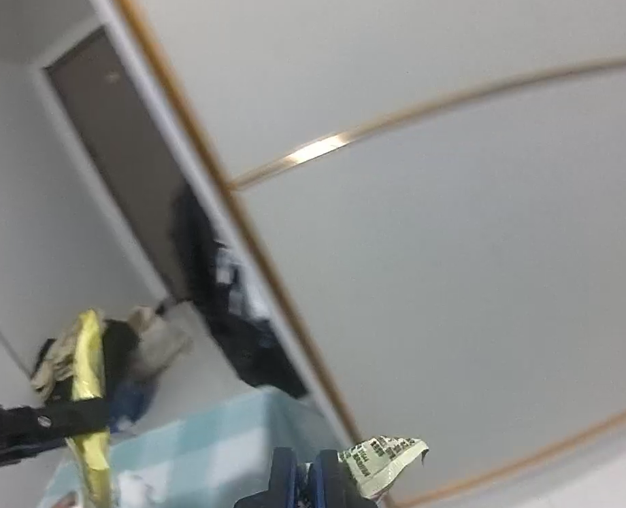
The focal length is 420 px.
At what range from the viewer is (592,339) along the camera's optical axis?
1.623 ft

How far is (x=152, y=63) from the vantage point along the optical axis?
38.4 cm

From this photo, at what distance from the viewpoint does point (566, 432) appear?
55.3 cm

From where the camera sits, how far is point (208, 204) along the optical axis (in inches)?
17.12

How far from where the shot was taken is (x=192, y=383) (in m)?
1.612

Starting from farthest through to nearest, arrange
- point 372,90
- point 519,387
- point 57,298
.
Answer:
point 57,298
point 519,387
point 372,90

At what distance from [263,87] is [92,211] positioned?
245.0 cm

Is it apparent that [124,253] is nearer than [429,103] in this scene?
No

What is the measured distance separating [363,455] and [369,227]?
1.096 ft

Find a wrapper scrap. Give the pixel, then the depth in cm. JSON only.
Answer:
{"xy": [383, 459], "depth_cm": 12.7}

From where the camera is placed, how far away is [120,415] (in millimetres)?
1495

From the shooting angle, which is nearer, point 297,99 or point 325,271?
point 297,99

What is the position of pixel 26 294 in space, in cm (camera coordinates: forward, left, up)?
(158.1, 129.3, -11.1)

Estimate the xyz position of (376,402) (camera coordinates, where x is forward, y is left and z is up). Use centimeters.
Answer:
(52.1, -8.5, -19.2)

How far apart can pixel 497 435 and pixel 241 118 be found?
1.820 feet

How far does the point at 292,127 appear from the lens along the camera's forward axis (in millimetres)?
413

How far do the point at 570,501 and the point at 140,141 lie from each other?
2.778 m

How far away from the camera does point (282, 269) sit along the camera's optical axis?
46.0 cm
